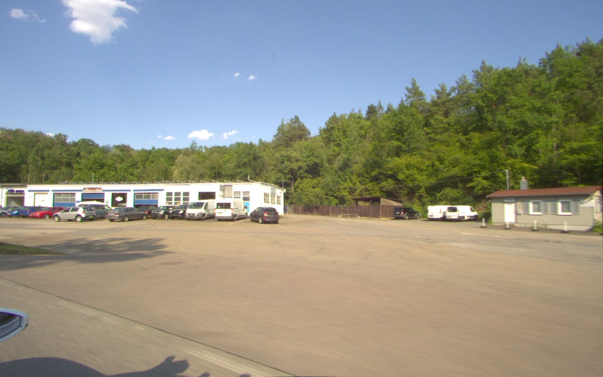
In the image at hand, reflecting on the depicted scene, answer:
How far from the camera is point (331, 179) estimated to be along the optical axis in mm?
68730

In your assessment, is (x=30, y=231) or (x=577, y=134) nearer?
(x=30, y=231)

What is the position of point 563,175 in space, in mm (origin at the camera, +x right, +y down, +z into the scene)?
(31465, -2166, 37053)

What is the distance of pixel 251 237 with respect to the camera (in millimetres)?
18116

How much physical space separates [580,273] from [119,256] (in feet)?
49.1

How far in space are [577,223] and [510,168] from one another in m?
11.7

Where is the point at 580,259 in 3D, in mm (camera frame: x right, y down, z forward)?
(12094, 2708, 13376)

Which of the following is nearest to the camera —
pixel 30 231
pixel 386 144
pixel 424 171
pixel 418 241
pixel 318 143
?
pixel 418 241

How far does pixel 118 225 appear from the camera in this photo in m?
26.2

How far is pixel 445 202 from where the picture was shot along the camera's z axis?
4783 cm

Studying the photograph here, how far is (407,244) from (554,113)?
35515mm

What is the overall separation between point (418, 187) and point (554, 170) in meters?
18.0

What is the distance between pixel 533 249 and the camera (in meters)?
16.2

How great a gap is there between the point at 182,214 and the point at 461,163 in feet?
124

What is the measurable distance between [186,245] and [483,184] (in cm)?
3730

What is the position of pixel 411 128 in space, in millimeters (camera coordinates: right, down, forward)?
(19244, -11089, 53989)

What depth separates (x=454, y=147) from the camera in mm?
46327

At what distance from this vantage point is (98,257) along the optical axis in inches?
372

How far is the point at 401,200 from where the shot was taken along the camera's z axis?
185 feet

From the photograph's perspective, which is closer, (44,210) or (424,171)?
(44,210)

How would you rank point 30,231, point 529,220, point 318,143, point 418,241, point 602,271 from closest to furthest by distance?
point 602,271
point 418,241
point 30,231
point 529,220
point 318,143

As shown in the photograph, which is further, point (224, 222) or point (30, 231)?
point (224, 222)

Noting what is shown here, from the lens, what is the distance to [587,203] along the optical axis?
27.0 meters
